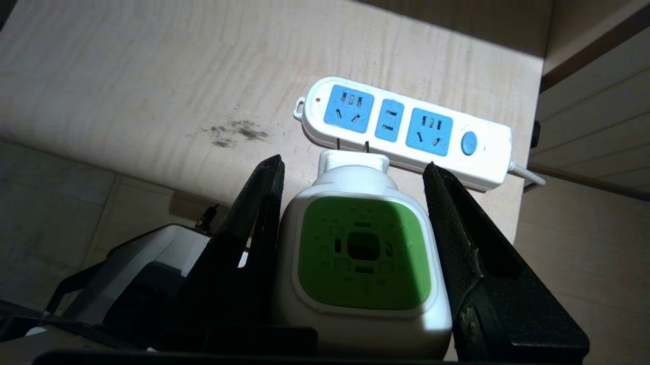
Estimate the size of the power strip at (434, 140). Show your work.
Actual span ≈ 18.1 cm
Edge pixels: (296, 101), (511, 162)
Span in the image = sqrt((511 - 296)^2 + (162 - 101)^2) = 223 px
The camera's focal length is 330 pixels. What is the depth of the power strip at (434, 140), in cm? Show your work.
Depth = focal length * actual span / span in the image = 330 * 18.1 / 223 = 26.8 cm
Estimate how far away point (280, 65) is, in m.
0.294
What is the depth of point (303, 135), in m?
0.279
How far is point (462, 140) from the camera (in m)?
0.257
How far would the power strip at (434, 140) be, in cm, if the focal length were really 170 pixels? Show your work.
Depth = focal length * actual span / span in the image = 170 * 18.1 / 223 = 13.8 cm
